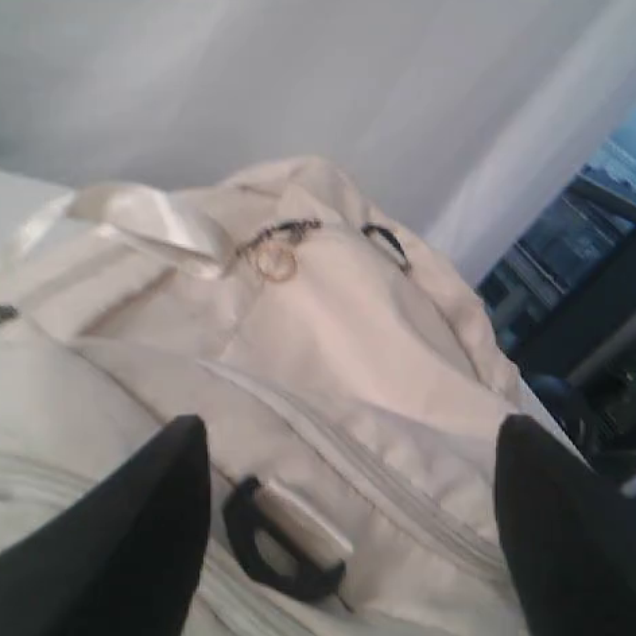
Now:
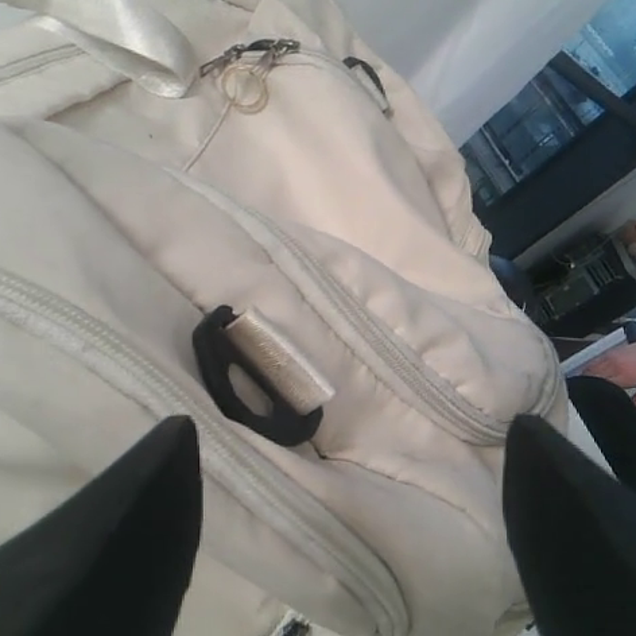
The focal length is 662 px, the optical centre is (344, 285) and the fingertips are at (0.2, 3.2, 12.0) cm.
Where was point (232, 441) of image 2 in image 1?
[259, 604]
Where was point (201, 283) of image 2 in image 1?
[230, 458]
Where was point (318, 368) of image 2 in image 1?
[338, 525]
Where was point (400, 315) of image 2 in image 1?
[416, 466]
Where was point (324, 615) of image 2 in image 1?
out of view
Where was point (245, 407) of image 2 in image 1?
[271, 569]
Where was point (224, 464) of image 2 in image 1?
[251, 625]
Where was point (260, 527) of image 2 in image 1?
out of view
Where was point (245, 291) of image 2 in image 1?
[269, 461]
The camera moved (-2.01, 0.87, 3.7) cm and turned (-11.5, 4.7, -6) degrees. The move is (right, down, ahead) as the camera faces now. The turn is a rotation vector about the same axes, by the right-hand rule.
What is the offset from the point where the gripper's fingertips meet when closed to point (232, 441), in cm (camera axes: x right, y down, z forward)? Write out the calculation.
In image 1: (259, 604)
Lens distortion: small
Without the rotation = (259, 604) rotated by (11.5, -4.7, 6) degrees = (186, 444)
Parallax in x = 186 - 232 = -46 px
Pixels from centre = 186 - 344 = -158 px
Depth = (focal length * move right - pixels from centre * move ahead) / parallax = (662 * (-2.01) - (-158) * 3.7) / (-46) = (-1330.62 - (-584.6)) / (-46) = -746.02 / (-46) = 16.2 cm
Right of the camera = (x - centre x) * depth / focal length = (232 - 344) * 16.2 / 662 = -2.7 cm
Down from the camera = (y - centre y) * depth / focal length = (441 - 285) * 16.2 / 662 = 3.8 cm
Offset = (right, down, depth) - fingertips = (-2.7, 3.8, 16.2) - (0.2, 3.2, 12.0) = (-2.9, 0.6, 4.2) cm
Between the fingers? no
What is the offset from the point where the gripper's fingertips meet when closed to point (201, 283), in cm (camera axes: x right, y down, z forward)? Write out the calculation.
In image 1: (230, 458)
Lens distortion: small
Without the rotation = (230, 458) rotated by (11.5, -4.7, 6) degrees = (167, 308)
Parallax in x = 167 - 201 = -34 px
Pixels from centre = 167 - 344 = -177 px
Depth = (focal length * move right - pixels from centre * move ahead) / parallax = (662 * (-2.01) - (-177) * 3.7) / (-34) = (-1330.62 - (-654.9)) / (-34) = -675.72 / (-34) = 19.9 cm
Right of the camera = (x - centre x) * depth / focal length = (201 - 344) * 19.9 / 662 = -4.3 cm
Down from the camera = (y - centre y) * depth / focal length = (283 - 285) * 19.9 / 662 = -0.1 cm
Offset = (right, down, depth) - fingertips = (-4.3, -0.1, 19.9) - (0.2, 3.2, 12.0) = (-4.5, -3.3, 7.9) cm
Between the fingers? no
